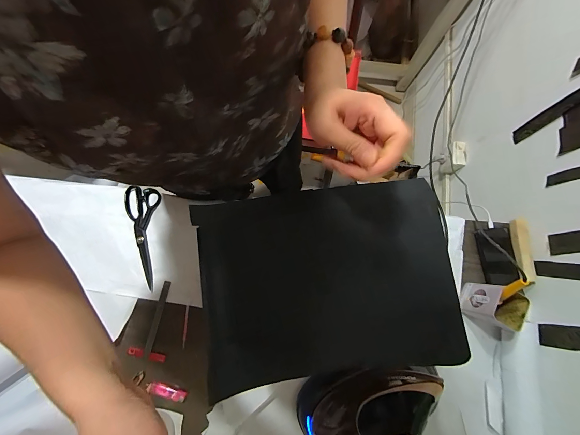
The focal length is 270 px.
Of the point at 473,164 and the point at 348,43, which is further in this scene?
the point at 473,164

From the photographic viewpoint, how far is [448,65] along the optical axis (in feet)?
3.592

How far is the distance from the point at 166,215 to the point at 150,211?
0.039 meters

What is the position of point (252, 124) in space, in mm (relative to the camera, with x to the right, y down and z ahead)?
(-46, -114, 325)

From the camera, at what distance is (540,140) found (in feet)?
2.116

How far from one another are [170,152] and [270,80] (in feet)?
0.405

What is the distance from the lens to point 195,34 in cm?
19.3

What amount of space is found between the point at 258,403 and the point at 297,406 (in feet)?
0.273

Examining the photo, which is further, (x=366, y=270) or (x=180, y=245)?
(x=180, y=245)

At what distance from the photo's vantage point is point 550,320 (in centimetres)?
55.5

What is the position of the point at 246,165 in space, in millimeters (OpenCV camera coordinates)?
(-69, -82, 417)

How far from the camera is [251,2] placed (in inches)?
7.66

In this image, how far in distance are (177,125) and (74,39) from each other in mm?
94

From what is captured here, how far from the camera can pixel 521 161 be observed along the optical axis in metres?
0.686

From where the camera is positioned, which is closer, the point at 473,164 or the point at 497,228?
the point at 497,228

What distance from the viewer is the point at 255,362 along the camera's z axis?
0.997ft

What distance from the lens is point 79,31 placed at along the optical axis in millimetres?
155

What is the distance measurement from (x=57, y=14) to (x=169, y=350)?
0.622 m

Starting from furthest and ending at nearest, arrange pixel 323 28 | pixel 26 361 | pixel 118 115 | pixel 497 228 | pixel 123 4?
pixel 497 228
pixel 323 28
pixel 26 361
pixel 118 115
pixel 123 4

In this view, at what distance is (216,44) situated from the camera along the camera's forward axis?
206mm

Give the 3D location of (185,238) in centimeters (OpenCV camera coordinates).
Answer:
(-25.0, 5.1, 63.5)

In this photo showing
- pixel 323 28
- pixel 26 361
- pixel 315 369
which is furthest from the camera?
pixel 315 369

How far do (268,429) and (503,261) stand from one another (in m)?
0.638
